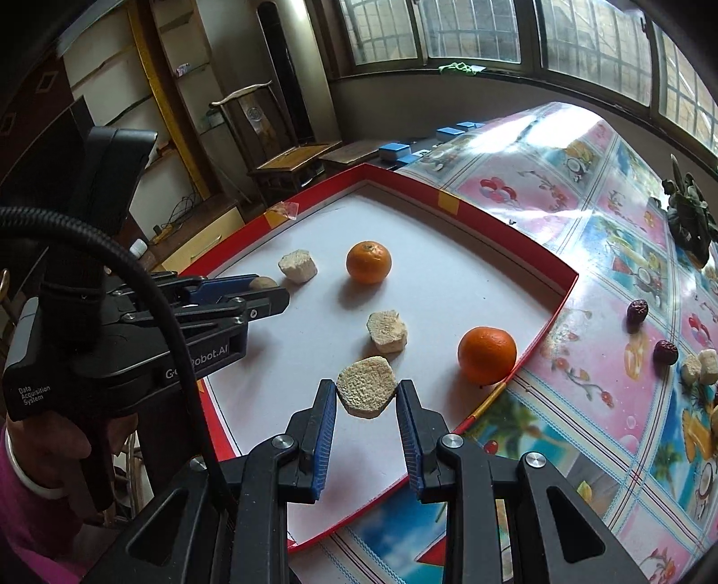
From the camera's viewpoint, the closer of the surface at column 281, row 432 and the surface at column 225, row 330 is the surface at column 225, row 330.
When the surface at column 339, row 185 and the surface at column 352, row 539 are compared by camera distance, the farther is the surface at column 339, row 185.
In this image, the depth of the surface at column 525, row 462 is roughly 62 millimetres.
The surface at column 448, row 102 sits 1055 millimetres from the camera.
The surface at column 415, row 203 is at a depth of 268 millimetres.
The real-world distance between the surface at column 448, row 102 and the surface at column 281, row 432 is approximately 1575 millimetres.
